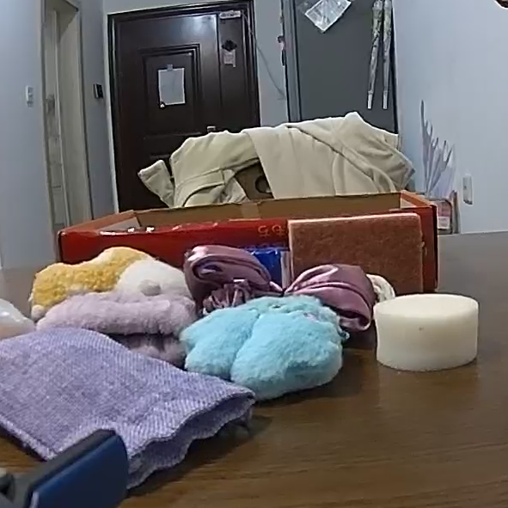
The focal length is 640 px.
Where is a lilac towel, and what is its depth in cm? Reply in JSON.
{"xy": [46, 385], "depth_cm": 26.9}
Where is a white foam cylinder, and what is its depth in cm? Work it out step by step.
Pixel: (424, 331)
Edge pixels: (376, 332), (477, 332)
Span in the image = 477 - 376 = 101 px
True span ~ 5.6 cm
Distance = focal length * true span / span in the image = 640 * 5.6 / 101 = 35.5 cm
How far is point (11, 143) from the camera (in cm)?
290.9
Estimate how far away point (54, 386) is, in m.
0.269
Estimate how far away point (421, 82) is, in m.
2.656
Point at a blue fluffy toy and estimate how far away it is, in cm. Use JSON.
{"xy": [276, 346], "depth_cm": 32.0}
